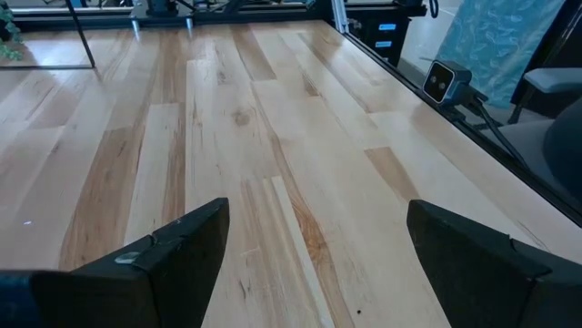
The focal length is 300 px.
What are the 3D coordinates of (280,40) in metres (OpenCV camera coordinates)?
(-0.025, -0.249, 0.580)

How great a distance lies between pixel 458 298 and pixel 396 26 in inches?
31.64

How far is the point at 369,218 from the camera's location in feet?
0.81

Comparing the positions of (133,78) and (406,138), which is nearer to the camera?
(406,138)

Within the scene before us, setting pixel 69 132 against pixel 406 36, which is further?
pixel 406 36

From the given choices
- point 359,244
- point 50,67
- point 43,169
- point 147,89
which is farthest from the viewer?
point 50,67

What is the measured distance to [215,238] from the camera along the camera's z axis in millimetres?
92

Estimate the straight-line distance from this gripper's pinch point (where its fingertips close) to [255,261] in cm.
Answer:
12.0

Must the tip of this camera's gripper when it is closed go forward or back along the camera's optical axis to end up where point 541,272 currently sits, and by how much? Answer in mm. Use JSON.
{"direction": "back", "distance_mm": 51}

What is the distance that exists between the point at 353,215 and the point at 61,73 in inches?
18.54

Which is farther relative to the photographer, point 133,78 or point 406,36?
point 406,36

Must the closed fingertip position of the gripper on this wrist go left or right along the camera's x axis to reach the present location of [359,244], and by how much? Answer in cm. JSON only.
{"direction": "right", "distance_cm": 4.1}

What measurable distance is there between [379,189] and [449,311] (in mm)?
195

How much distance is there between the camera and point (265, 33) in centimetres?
61.2

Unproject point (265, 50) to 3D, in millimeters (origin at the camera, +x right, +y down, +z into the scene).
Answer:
(-50, -212, 536)

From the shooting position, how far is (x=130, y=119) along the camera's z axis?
34.5 cm

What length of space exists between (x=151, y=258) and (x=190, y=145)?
264 mm

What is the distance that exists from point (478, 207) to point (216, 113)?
0.975 feet

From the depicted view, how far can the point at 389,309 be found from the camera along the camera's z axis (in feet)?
0.62

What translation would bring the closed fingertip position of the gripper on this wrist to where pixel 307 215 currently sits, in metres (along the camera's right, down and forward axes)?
(0.002, 0.021, 0.137)

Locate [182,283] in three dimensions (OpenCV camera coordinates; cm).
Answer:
(-2.7, 2.9, 7.2)

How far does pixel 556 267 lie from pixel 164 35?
2.176 ft

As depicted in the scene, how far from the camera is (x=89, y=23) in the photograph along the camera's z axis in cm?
58.9

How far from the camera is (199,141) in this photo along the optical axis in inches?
12.50

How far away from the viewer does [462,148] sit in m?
0.33

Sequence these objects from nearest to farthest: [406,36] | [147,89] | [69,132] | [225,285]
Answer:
[225,285] → [69,132] → [147,89] → [406,36]

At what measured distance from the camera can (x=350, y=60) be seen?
0.51 metres
